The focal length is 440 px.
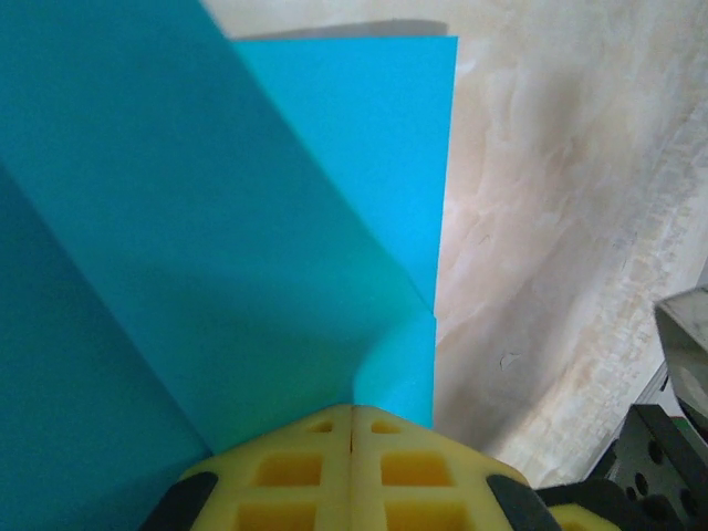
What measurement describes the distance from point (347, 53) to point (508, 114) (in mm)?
53

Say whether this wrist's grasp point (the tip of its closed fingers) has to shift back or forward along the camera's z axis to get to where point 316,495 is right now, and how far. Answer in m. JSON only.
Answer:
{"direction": "back", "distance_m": 0.034}

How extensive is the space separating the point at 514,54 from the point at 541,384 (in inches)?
5.62

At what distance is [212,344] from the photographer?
0.205 ft

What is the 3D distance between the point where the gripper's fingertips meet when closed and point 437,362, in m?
0.033

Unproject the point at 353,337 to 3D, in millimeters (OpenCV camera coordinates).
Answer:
(1, 13, 83)

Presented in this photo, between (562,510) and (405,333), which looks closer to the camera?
(405,333)

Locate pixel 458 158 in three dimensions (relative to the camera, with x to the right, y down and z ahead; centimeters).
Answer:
(2.3, -2.3, 9.1)

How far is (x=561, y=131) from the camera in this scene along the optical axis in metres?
0.120

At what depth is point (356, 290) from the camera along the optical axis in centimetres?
7.9

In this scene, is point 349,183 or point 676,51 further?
point 676,51

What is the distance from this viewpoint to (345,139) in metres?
0.066

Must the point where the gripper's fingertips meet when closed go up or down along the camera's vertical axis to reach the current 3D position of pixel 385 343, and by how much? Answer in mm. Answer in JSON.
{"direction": "up", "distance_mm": 19}

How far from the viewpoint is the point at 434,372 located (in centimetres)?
11.6

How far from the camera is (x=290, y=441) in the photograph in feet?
0.244

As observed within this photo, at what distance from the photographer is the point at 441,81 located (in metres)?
0.075

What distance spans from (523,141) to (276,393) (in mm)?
84

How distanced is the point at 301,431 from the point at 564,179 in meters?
0.108

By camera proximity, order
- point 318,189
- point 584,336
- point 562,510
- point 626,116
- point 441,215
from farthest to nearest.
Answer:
1. point 584,336
2. point 626,116
3. point 562,510
4. point 441,215
5. point 318,189

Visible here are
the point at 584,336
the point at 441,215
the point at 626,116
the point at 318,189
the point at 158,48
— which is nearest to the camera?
the point at 158,48

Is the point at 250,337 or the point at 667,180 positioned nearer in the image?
the point at 250,337

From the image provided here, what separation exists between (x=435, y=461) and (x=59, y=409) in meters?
0.055

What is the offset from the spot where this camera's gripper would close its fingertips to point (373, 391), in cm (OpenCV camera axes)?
(0.5, -0.8, 0.0)

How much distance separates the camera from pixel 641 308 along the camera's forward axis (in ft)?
0.955

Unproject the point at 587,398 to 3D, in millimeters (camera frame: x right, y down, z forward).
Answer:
(149, 80, 266)

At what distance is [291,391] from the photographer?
0.077 meters

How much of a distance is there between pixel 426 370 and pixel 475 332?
0.025 meters
